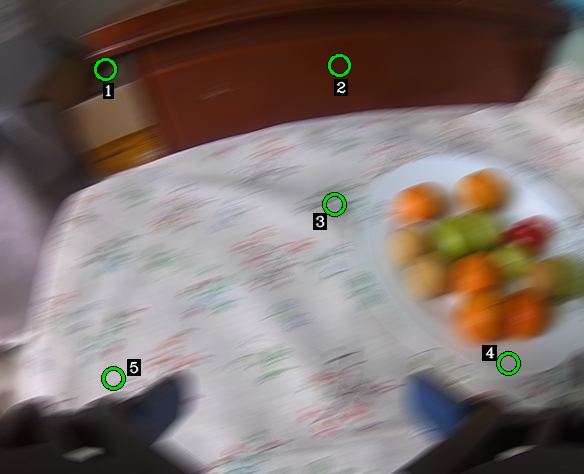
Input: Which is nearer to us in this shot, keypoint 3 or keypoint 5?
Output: keypoint 5
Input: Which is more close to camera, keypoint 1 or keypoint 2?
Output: keypoint 2
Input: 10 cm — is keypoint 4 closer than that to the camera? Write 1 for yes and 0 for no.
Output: 0
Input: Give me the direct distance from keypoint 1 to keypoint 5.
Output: 63.8 cm
